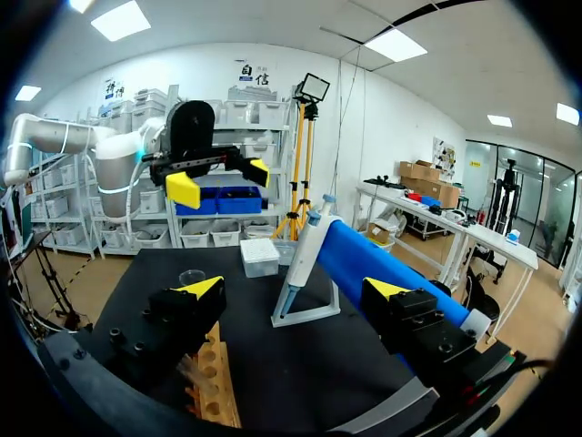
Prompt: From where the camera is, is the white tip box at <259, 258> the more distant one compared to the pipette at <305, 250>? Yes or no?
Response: Yes.

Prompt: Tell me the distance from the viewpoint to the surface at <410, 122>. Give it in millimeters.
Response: Roughly 2773 mm.

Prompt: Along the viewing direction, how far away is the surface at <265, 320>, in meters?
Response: Roughly 0.384 m.

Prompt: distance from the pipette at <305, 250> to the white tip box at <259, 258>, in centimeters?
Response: Roughly 30.4 cm.

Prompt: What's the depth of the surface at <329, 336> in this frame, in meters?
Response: Roughly 0.346 m.

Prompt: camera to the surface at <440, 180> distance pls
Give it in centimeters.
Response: Roughly 325.6 cm.

